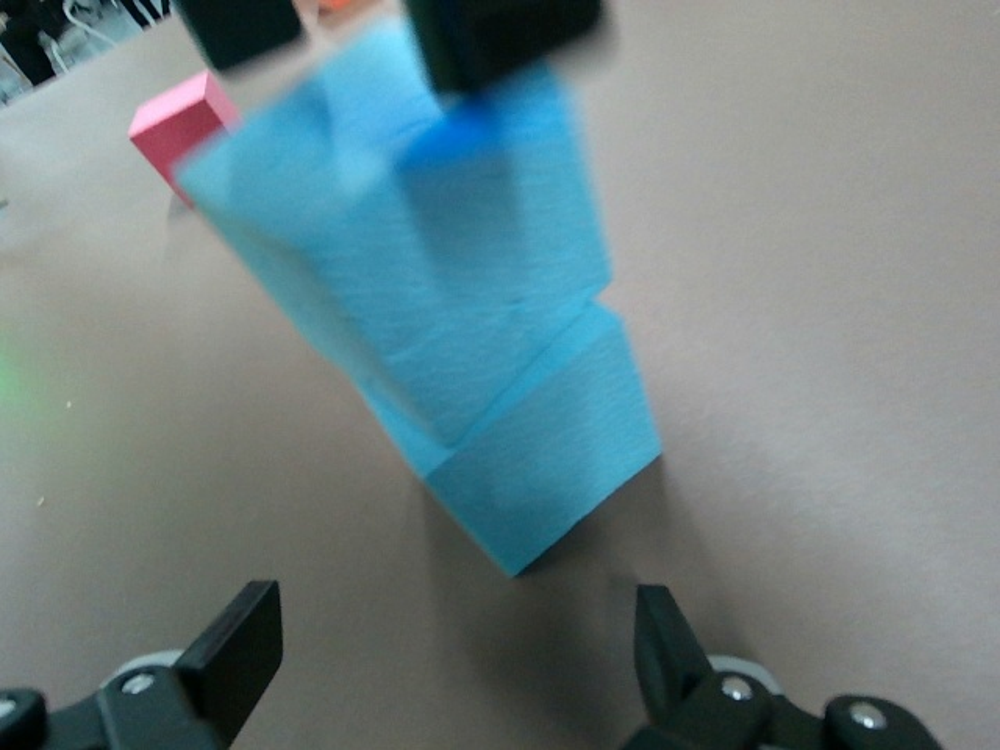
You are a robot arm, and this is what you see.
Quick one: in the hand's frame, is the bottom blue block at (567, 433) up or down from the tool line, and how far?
up: 1.8 in
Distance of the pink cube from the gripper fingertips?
approximately 15.8 in
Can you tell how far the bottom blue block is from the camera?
approximately 6.0 in
